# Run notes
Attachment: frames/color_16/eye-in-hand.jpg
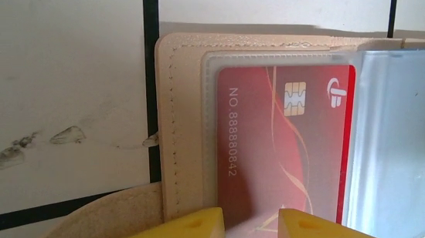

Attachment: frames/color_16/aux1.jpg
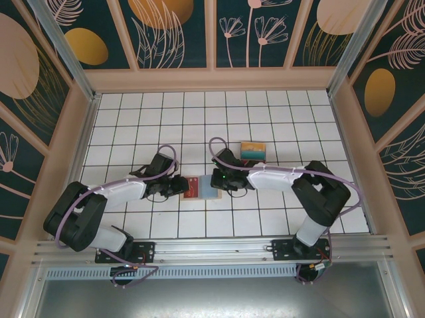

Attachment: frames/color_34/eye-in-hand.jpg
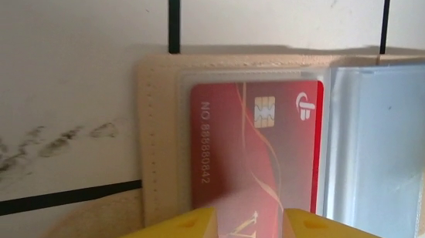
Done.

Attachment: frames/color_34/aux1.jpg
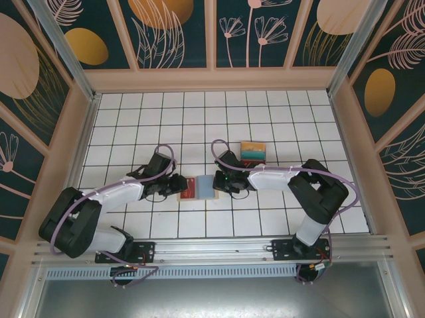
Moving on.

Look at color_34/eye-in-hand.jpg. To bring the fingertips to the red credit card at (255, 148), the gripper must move 2 mm right, 13 mm up and 22 mm forward.
